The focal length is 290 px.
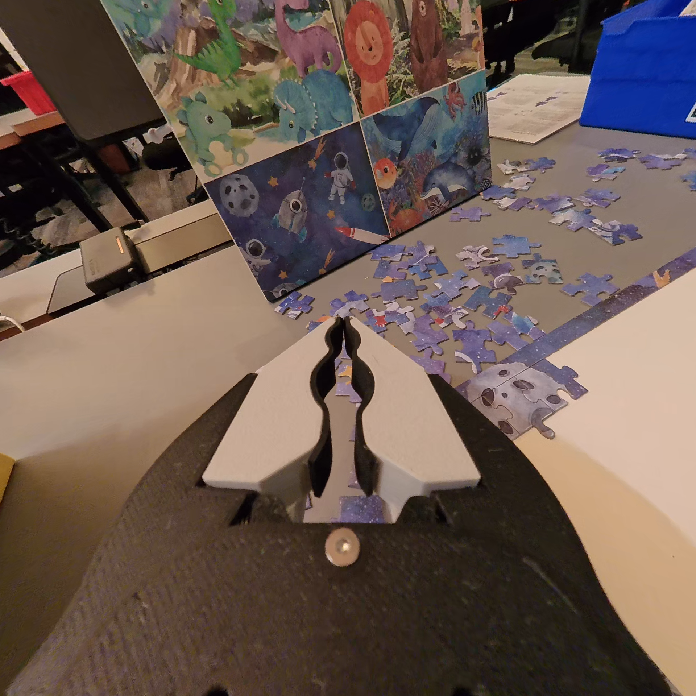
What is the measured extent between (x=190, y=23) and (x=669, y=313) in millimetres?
387

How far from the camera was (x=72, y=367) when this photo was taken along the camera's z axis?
283 millimetres

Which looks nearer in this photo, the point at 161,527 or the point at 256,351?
the point at 161,527

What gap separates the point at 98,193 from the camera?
2842mm

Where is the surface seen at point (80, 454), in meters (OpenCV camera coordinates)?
(-0.202, 0.081, 0.221)

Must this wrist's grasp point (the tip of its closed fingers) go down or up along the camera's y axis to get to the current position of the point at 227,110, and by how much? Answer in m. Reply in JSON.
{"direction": "up", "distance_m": 0.165}

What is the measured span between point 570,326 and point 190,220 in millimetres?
498

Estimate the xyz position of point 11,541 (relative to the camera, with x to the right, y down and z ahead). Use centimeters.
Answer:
(-21.8, 12.5, 18.9)

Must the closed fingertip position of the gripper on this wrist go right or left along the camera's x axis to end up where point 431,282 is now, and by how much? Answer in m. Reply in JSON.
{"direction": "right", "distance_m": 0.078}

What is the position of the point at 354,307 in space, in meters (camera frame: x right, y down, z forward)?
(0.006, -0.037, 0.267)

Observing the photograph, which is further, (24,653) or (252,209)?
(252,209)

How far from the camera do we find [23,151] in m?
1.252

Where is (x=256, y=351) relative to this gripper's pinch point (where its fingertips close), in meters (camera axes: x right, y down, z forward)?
(-0.080, 0.018, 0.102)

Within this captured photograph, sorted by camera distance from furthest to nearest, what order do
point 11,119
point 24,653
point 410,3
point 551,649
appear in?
point 11,119
point 410,3
point 24,653
point 551,649

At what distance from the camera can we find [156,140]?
1.717m

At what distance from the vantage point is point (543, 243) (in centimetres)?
27.8

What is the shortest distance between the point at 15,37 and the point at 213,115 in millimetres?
120

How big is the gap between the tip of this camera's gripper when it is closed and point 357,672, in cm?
12.8

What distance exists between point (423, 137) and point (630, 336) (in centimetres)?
25.5

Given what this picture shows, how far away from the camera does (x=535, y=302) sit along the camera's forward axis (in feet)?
0.774

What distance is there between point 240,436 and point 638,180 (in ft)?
1.506

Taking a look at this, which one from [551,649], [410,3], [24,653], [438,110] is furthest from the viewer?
[438,110]

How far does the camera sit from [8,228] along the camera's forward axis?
1.202 m

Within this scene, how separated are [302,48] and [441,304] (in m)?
0.229

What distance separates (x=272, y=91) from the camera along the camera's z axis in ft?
0.751

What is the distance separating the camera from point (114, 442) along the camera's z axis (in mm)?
222
